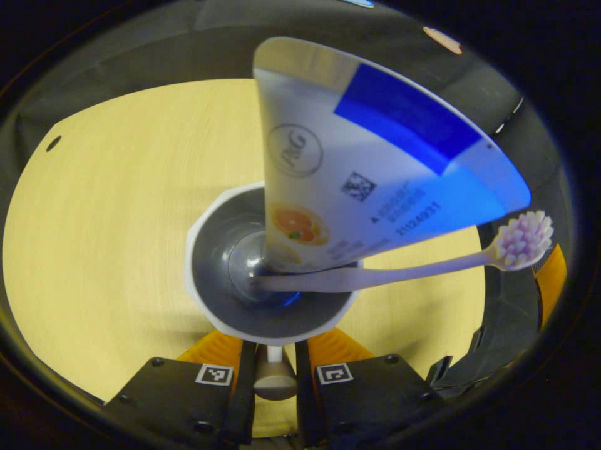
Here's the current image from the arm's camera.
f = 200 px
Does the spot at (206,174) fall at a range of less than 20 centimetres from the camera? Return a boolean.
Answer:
False
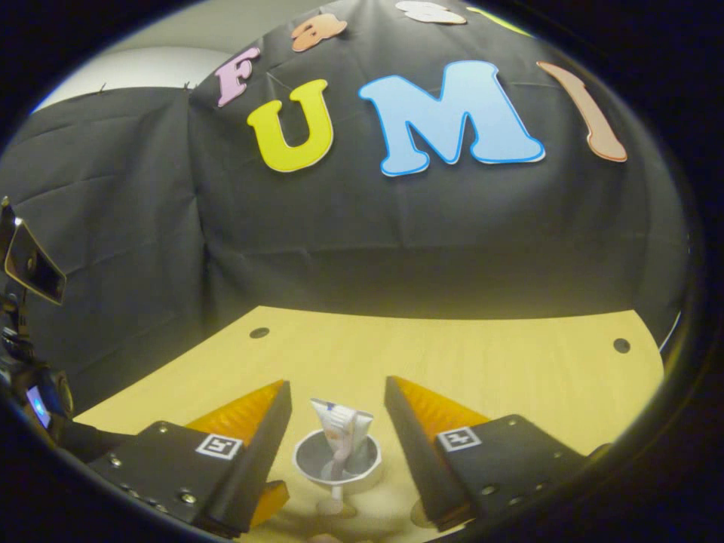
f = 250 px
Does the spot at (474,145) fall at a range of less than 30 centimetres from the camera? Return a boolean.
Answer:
False
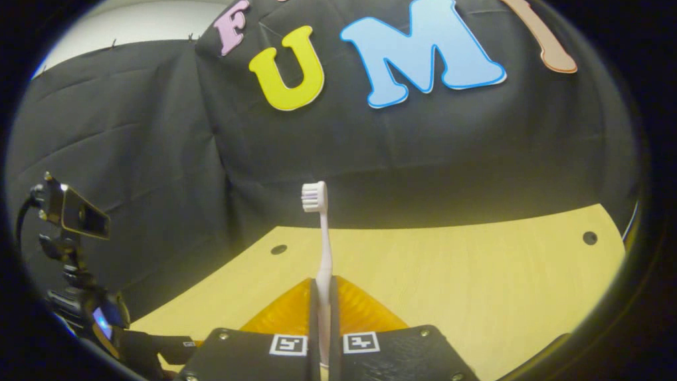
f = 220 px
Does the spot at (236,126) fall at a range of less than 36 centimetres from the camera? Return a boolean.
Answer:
False
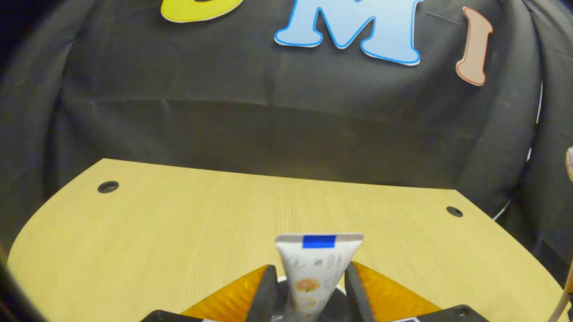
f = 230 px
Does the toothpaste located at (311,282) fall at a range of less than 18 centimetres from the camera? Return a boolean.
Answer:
True
